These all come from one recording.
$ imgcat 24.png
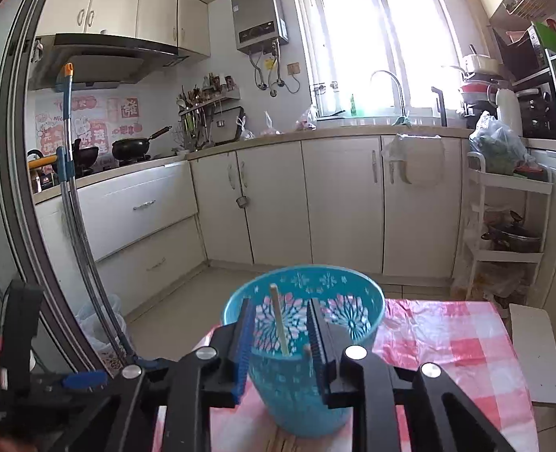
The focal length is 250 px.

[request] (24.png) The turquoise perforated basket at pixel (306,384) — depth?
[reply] That's 14.8 centimeters.
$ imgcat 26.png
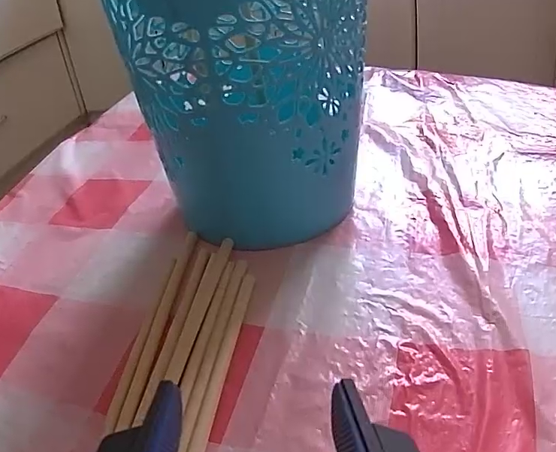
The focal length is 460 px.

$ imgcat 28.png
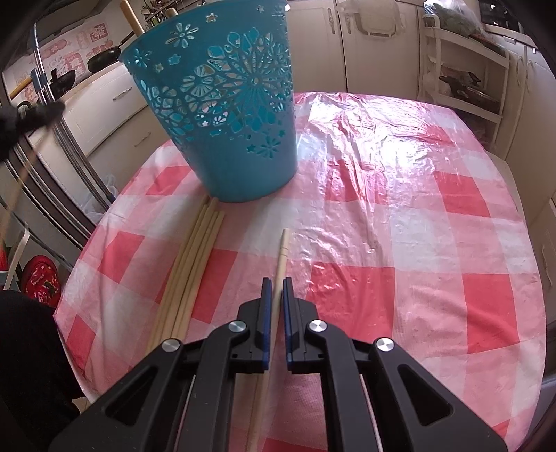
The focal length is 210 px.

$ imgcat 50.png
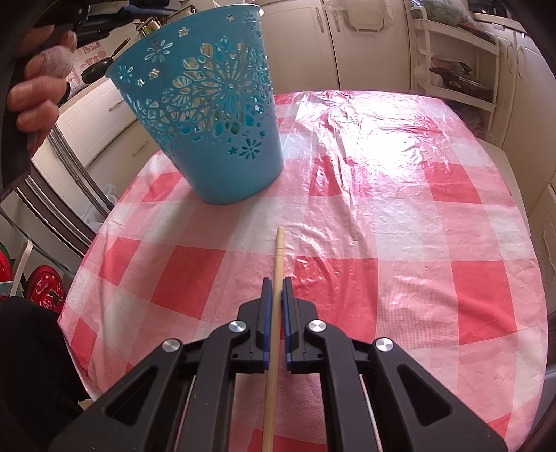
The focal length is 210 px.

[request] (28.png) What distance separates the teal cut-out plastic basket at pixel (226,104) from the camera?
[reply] Approximately 11.3 centimeters.
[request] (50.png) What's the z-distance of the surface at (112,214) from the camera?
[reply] Approximately 24.8 centimeters.
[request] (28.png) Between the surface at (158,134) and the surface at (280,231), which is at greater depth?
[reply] It would be the surface at (158,134).
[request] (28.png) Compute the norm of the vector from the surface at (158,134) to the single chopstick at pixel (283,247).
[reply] About 140.6 centimeters, straight-line.
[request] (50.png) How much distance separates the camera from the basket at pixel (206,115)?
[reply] It's roughly 12.2 centimeters from the lens.
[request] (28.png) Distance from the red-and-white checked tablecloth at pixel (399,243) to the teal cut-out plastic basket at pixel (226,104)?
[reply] Roughly 14.7 centimeters.
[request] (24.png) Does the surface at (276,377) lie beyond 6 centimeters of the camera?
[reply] yes
